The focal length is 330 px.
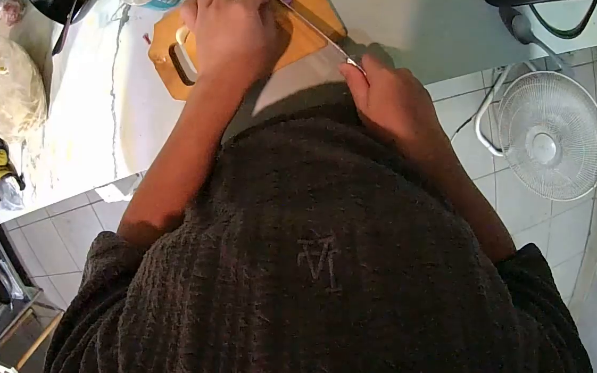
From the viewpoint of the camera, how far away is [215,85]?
29.4cm

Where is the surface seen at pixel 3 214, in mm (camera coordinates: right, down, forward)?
(-644, 74, 501)

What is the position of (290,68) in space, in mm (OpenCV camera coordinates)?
(-9, -149, 397)

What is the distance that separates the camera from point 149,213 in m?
0.313

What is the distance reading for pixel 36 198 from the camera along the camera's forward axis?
1.571 feet

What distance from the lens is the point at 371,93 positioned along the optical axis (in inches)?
12.83

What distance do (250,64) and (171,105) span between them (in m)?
0.152

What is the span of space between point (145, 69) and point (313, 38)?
22.6 cm

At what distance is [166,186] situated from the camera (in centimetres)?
31.5

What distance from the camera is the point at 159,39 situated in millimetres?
365

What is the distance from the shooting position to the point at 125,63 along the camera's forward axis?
38.6 centimetres

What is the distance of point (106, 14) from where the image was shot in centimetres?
35.6

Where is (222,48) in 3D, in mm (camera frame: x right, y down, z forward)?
(-70, -130, 282)

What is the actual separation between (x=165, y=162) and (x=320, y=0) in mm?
259

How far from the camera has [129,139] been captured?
1.382 feet
